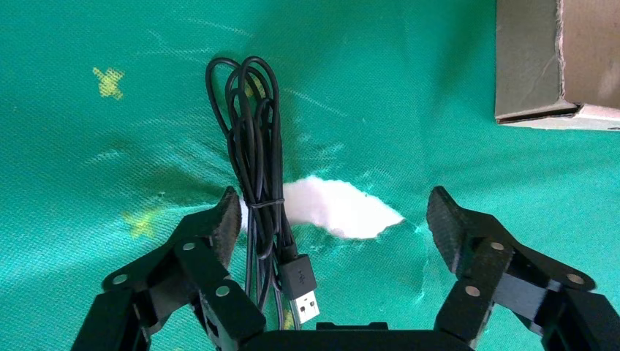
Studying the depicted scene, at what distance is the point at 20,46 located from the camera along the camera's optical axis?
132mm

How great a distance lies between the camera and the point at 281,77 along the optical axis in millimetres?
159

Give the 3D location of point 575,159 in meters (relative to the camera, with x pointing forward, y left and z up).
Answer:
(0.212, -0.176, 0.013)

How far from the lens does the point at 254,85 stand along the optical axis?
0.502ft

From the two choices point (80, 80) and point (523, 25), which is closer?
point (80, 80)

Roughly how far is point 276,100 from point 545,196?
0.18 meters

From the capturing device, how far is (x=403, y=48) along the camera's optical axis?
0.576ft

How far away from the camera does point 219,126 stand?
152 mm

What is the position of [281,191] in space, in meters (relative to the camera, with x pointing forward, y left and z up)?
(0.146, 0.014, -0.006)

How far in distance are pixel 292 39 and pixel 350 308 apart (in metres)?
0.14

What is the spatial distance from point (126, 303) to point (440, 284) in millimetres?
165

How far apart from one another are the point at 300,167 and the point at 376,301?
86mm

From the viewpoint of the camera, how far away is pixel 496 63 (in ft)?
0.63

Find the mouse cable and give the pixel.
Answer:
[252, 147]

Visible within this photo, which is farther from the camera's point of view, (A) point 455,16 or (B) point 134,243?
(A) point 455,16

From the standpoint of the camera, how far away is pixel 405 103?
0.18 metres

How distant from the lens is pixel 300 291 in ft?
0.47
